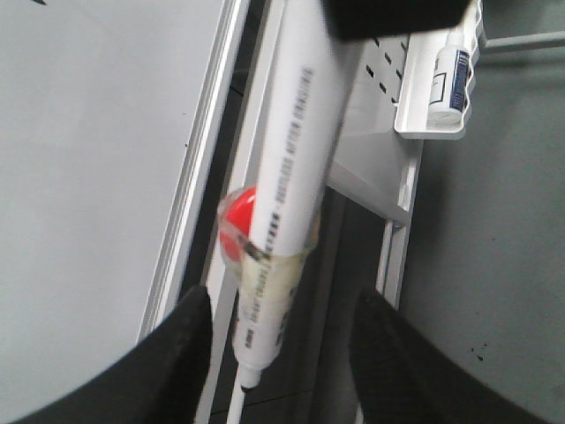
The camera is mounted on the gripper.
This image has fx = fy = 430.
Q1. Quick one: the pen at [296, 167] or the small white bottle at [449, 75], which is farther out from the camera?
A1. The small white bottle.

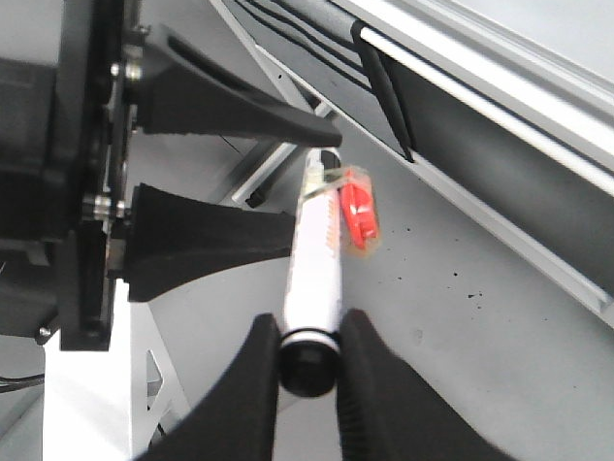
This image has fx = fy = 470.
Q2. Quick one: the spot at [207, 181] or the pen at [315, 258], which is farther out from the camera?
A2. The spot at [207, 181].

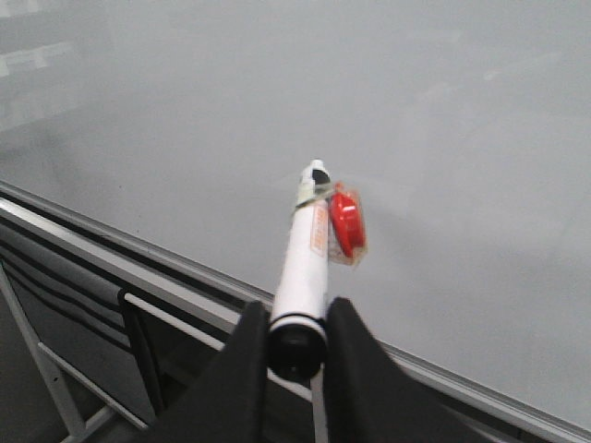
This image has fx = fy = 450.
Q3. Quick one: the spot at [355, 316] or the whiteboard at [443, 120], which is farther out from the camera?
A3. The whiteboard at [443, 120].

